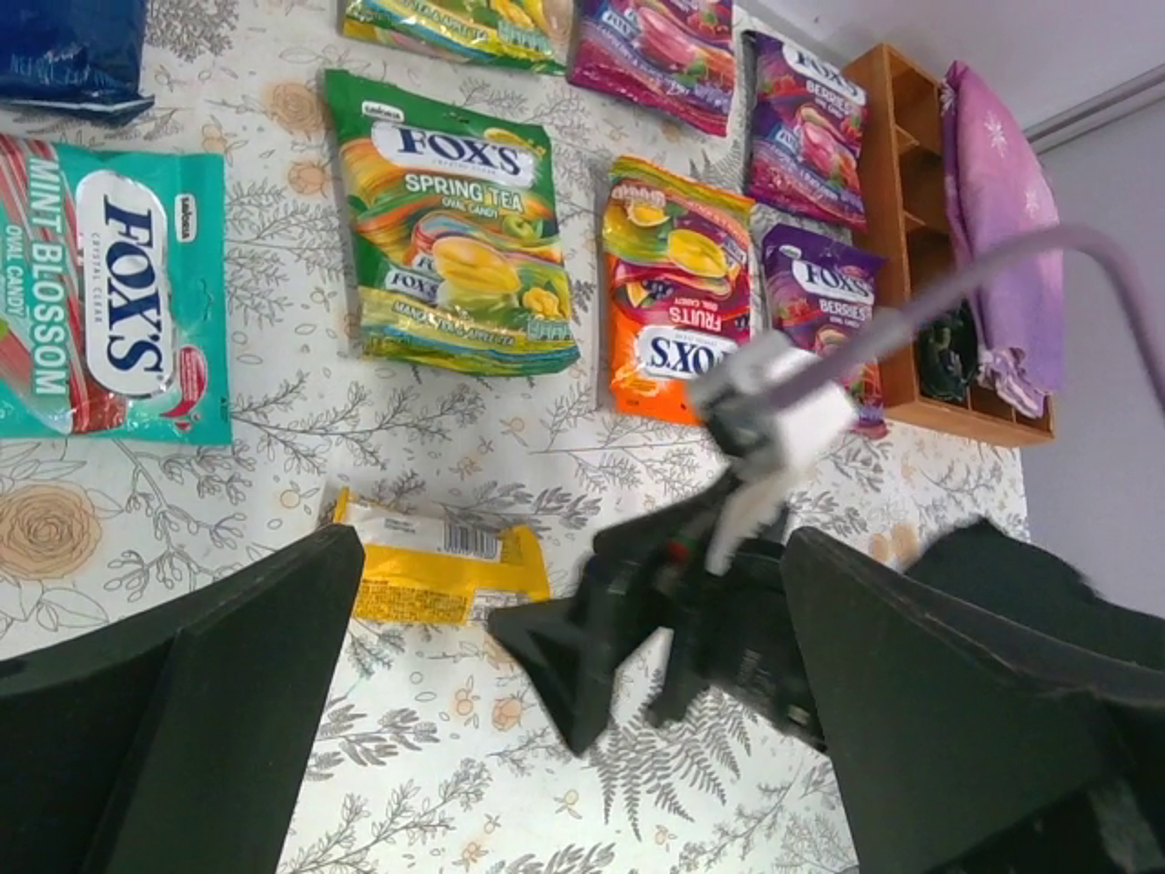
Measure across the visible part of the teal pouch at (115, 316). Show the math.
Actual size ~ 12.3 cm
Opposite edges: (115, 153), (115, 436)
Size in the image = 436 - 153 = 283 px
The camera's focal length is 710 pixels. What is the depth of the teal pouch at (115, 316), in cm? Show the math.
Distance = focal length * actual size / size in the image = 710 * 12.3 / 283 = 30.9 cm
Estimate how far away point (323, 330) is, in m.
0.361
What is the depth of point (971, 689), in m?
0.079
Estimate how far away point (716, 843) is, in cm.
45.5
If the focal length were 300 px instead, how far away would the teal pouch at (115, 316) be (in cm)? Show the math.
Distance = focal length * actual size / size in the image = 300 * 12.3 / 283 = 13.0 cm
